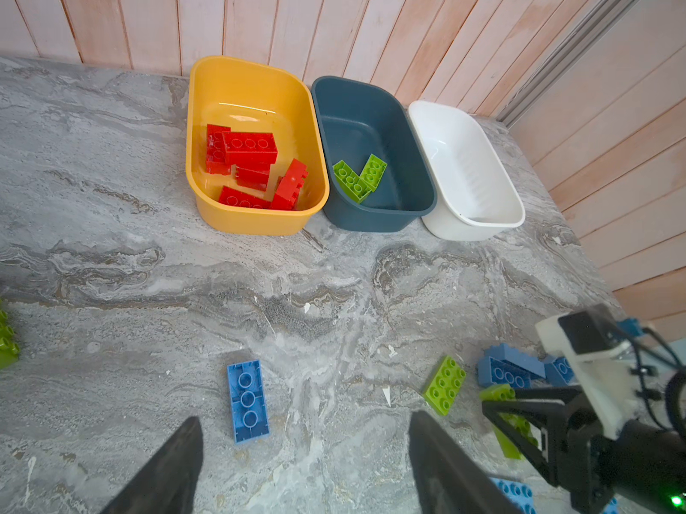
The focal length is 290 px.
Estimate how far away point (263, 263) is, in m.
0.356
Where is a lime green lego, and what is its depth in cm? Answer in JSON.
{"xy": [444, 386], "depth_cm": 34.3}
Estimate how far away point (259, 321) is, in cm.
32.4
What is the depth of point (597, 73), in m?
0.587
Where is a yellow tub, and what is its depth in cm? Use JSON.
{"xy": [244, 95], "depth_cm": 43.6}
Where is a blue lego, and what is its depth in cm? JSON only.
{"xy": [250, 420], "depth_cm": 26.8}
